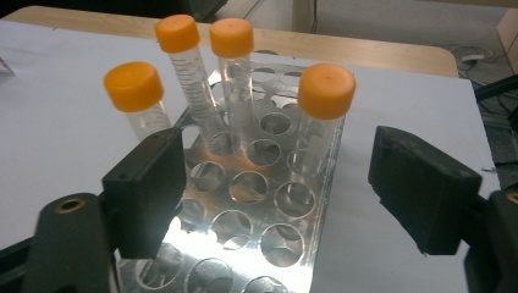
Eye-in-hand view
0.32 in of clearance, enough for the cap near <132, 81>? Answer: No.
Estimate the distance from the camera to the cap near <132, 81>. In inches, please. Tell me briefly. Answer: Close to 4 in.
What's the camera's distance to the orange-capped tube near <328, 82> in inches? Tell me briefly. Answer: 4 in from the camera.
